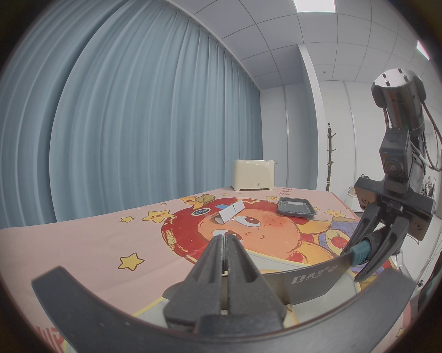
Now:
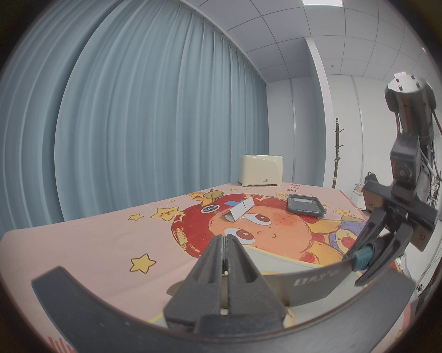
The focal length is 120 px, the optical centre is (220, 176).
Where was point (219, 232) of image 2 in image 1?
[208, 233]
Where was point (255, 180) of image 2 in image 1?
[247, 184]
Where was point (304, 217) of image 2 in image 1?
[294, 218]
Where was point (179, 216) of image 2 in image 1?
[170, 218]
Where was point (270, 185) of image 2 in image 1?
[262, 189]
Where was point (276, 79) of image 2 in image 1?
[269, 86]
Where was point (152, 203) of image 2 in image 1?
[144, 207]
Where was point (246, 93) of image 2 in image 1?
[240, 100]
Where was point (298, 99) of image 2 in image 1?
[291, 105]
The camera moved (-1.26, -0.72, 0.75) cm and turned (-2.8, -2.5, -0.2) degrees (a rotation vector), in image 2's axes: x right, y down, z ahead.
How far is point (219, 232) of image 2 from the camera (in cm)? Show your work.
Match in image 1: (208, 233)
Lens distortion: small
With the camera's turn undone = (208, 233) rotated by (2.8, 2.5, 0.2) degrees = (213, 226)
Disparity in x = 213 - 219 = -6 px, too small to triangulate
Depth ~ 21.7 cm
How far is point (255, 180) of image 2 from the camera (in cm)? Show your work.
Match in image 1: (247, 184)
Lens distortion: small
With the camera's turn undone = (247, 184) rotated by (2.8, 2.5, 0.2) degrees = (252, 178)
Disparity in x = 252 - 255 = -3 px, too small to triangulate
Depth ~ 59.0 cm
